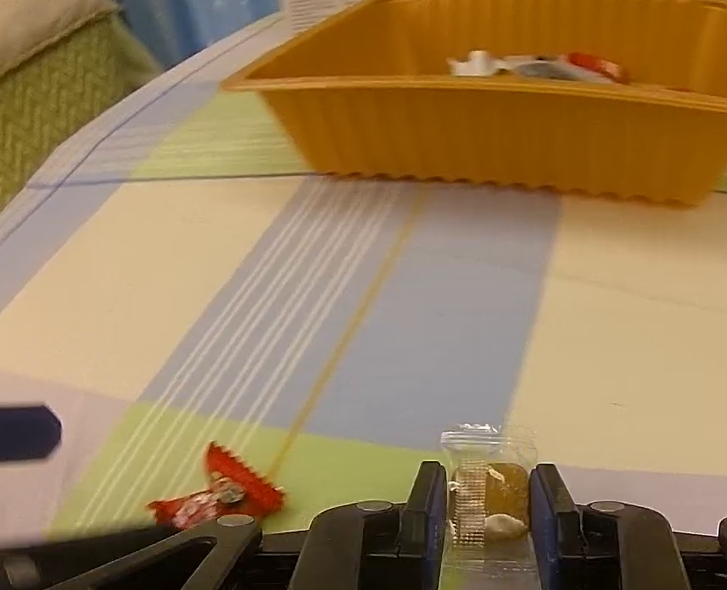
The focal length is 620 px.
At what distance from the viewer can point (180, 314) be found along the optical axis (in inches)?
11.30

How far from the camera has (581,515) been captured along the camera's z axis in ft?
0.309

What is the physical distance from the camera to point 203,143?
0.438 metres

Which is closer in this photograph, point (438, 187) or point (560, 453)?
point (560, 453)

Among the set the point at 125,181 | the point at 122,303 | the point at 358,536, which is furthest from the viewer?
the point at 125,181

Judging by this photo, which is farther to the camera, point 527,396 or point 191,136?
point 191,136

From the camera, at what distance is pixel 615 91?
22.8 centimetres

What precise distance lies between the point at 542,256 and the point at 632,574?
0.688ft

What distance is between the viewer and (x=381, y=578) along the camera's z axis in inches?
3.47

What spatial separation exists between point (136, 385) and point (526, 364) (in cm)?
16.0

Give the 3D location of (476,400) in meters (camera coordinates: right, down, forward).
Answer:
(0.038, 0.036, 0.213)

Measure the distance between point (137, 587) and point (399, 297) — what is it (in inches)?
7.79

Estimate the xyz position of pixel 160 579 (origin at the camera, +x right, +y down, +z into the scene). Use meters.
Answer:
(-0.030, 0.039, 0.080)

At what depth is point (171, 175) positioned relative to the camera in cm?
41.1

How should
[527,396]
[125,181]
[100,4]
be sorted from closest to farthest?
[527,396], [125,181], [100,4]

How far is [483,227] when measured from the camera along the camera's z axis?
0.292 m

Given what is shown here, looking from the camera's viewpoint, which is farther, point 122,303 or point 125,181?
point 125,181

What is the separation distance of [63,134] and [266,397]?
3.493ft

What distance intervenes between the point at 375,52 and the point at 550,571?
0.400m

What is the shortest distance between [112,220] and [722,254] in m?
0.345

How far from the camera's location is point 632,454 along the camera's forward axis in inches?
7.11

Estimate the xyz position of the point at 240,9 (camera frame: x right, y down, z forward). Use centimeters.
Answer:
(-26.7, -56.9, 117.5)

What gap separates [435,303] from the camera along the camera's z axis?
10.09 inches
